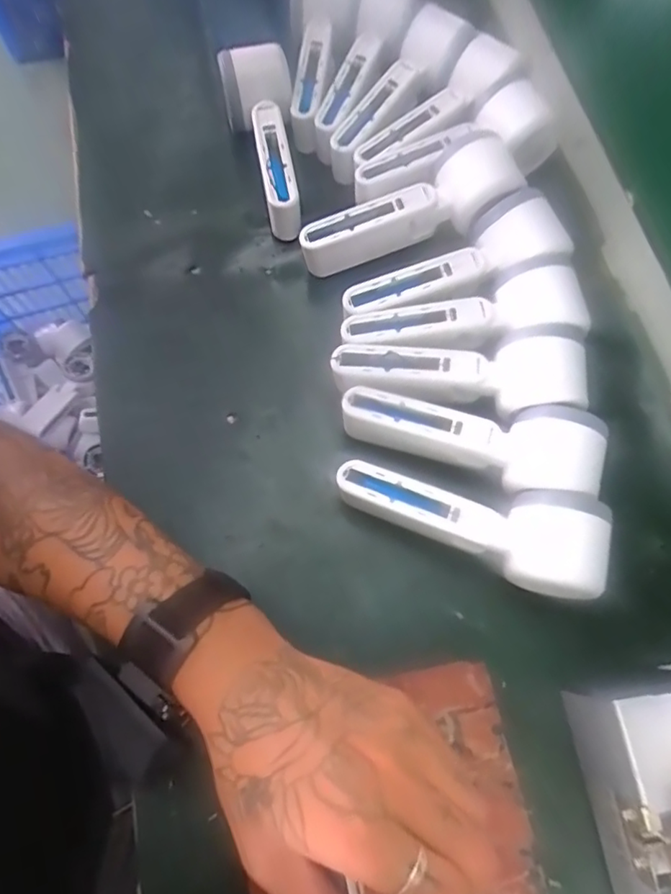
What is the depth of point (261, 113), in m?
0.421
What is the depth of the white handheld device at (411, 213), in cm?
41.9
